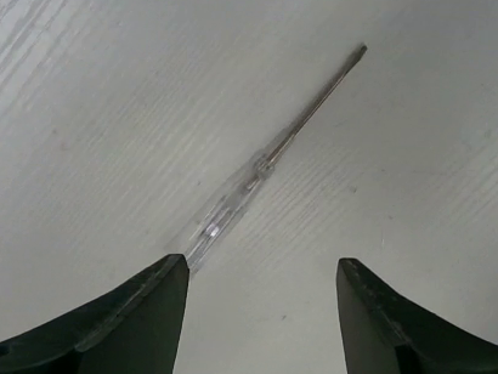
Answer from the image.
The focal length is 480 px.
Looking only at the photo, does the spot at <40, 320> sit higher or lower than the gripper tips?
lower
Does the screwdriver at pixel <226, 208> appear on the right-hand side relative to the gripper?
no
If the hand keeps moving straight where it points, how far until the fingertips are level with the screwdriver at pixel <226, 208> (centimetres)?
approx. 6.4 centimeters
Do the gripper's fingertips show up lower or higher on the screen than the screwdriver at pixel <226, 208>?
lower
